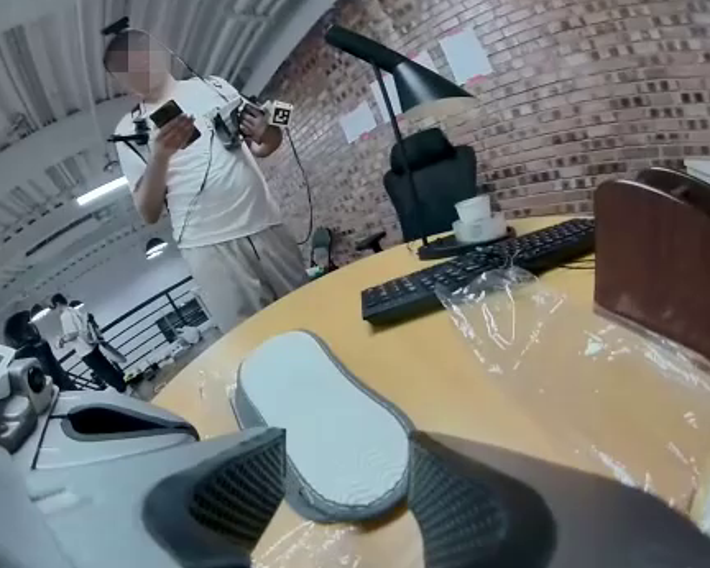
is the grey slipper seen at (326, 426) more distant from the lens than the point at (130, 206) No
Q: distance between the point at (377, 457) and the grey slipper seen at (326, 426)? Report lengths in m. 0.045 m
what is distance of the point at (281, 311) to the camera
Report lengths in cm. 57.4 cm
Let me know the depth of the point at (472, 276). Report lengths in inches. 11.3 in
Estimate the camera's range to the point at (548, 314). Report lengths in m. 0.206 m
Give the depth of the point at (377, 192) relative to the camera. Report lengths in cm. 191.1 cm
